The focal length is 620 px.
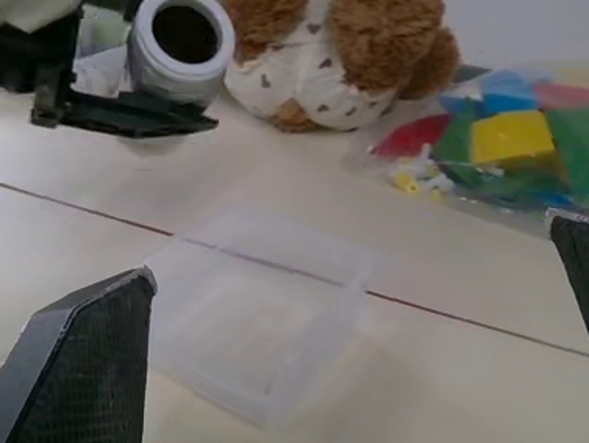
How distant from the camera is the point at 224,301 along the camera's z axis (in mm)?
327

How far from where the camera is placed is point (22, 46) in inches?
9.39

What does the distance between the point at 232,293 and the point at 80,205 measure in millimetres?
134

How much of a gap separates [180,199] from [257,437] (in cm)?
20.7

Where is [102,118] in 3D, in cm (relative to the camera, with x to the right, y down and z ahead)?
(-8.2, -4.4, 26.4)

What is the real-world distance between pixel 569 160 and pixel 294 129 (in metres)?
0.211

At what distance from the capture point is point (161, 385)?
27.0 cm

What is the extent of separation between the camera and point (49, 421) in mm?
65

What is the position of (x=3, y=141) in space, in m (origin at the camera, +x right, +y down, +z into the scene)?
(-0.222, -0.061, 0.469)

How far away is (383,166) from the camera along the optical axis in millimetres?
461

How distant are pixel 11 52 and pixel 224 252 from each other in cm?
16.6

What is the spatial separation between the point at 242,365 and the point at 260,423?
0.115ft

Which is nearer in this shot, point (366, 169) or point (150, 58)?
point (150, 58)

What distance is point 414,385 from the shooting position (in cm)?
28.9

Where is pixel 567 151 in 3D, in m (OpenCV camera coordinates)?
(0.183, -0.047, 0.414)

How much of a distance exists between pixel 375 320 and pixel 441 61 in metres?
0.258

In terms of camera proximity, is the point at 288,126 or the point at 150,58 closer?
the point at 150,58

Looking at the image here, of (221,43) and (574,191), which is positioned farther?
(574,191)

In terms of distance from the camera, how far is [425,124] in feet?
1.494

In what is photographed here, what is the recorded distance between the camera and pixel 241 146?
1.659 ft

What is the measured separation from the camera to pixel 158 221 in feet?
1.283
